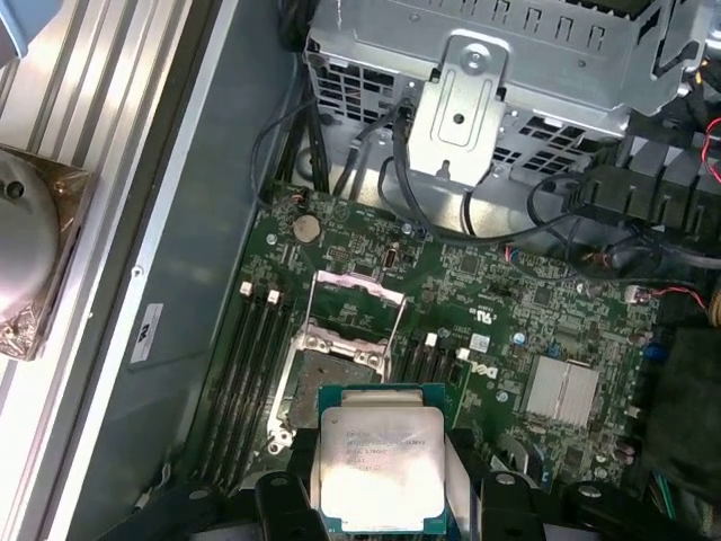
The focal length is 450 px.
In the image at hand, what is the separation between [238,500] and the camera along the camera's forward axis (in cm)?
10.8

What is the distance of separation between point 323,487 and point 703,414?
239mm

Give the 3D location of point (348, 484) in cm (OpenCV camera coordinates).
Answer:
(-0.3, 7.2, 15.3)

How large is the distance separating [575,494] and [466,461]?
0.100 feet

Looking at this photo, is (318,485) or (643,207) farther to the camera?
(643,207)

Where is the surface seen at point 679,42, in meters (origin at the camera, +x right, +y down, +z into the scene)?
(0.151, -0.109, 0.207)

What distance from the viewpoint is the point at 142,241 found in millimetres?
184

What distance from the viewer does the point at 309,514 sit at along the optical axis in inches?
3.78

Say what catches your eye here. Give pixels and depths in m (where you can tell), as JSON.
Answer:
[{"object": "cpu cover", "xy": [347, 281]}, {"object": "copper-based cooler", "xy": [28, 259], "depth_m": 0.328}]

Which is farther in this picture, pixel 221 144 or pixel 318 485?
pixel 221 144

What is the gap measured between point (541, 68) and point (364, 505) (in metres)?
0.247

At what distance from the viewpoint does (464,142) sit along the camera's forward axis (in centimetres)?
25.2

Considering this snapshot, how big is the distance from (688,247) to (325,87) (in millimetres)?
247

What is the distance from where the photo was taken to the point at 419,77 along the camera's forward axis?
0.258 meters

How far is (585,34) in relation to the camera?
0.840 ft

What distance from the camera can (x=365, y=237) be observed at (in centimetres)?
33.3

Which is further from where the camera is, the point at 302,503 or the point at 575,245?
the point at 575,245

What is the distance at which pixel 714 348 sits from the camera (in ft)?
0.869
